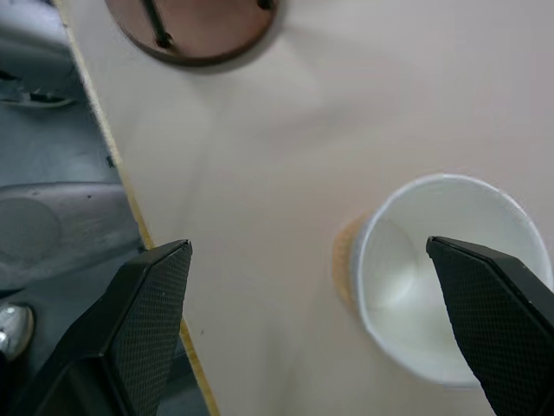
At what distance from the camera does point 279,345 appear? Roughly is fine.

201 mm

What's the depth of point 285,384 in this frame? Roughly is fine.

199 mm

What is the Euclidean distance between point 248,170 and point 514,402? Roughly is fine.

167 mm

Estimate the distance that separates point 112,112 and point 279,345. Roughly is fine.

170 mm

Need depth of point 479,347 from the camera. Roughly is fine.

77 mm

